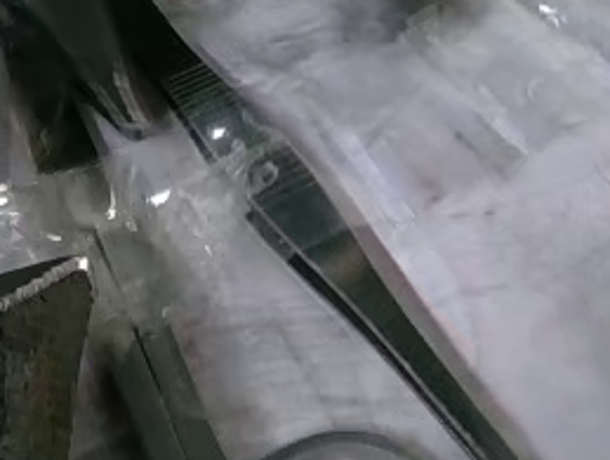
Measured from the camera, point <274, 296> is 10.1 cm away.
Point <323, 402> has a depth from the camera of 9.2 cm.
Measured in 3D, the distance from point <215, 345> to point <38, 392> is 2.1 cm.
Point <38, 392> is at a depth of 8.4 cm.
